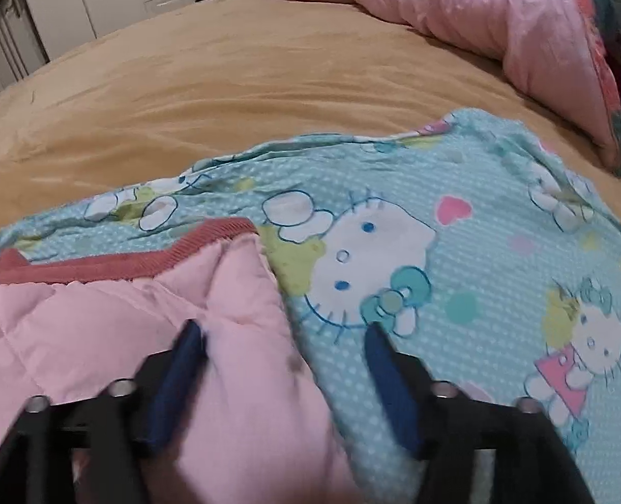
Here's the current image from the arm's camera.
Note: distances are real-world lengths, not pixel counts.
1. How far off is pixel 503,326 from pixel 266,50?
About 0.484 m.
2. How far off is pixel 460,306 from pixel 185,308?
About 0.144 m.
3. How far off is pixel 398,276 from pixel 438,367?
About 0.055 m.
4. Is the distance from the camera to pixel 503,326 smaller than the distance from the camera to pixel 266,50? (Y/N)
Y.
